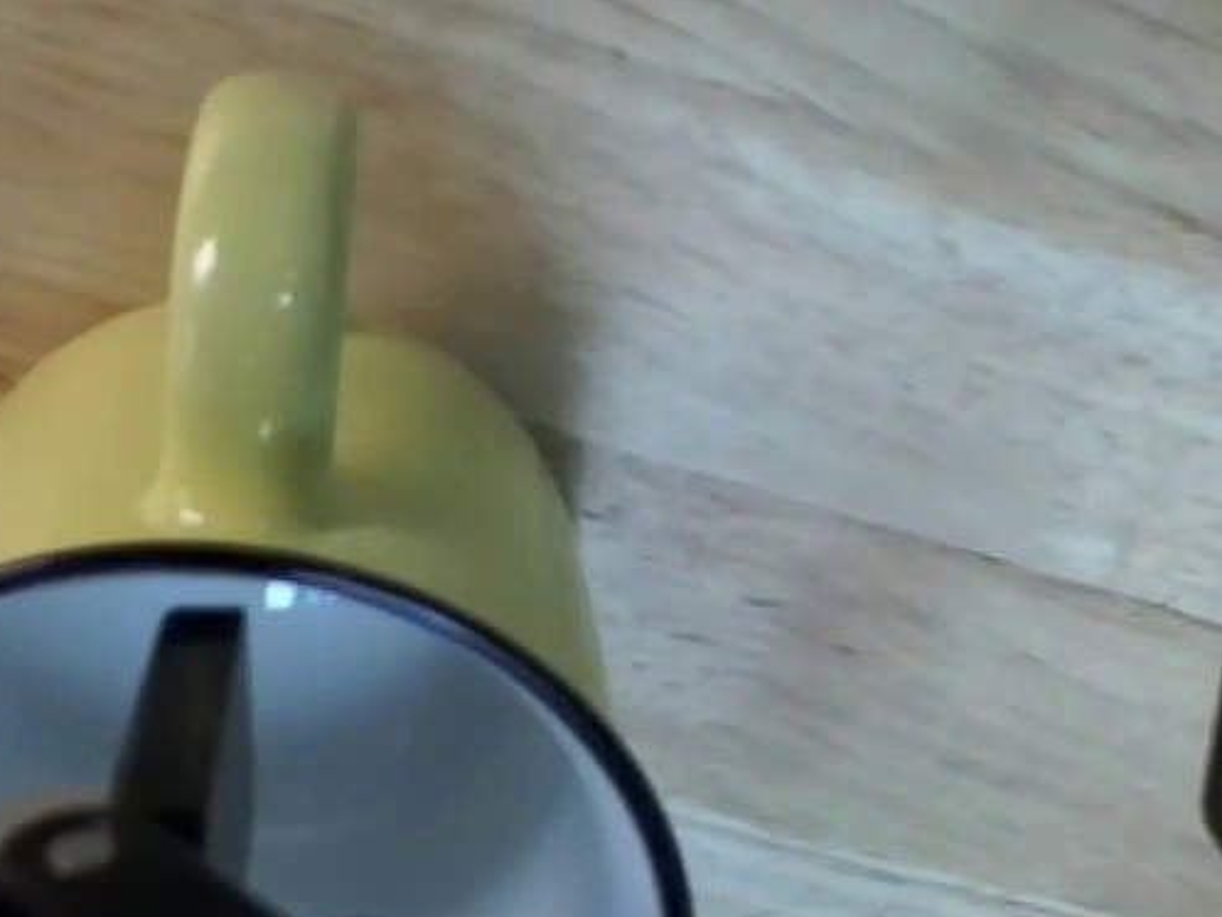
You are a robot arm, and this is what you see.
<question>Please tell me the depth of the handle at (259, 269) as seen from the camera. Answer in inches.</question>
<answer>6.4 in</answer>
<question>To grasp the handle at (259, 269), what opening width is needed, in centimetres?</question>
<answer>1.6 cm</answer>
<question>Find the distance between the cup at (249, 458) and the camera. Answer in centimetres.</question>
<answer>16.4 cm</answer>
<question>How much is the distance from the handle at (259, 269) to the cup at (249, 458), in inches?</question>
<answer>0.7 in</answer>
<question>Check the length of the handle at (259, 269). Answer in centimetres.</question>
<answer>4.4 cm</answer>
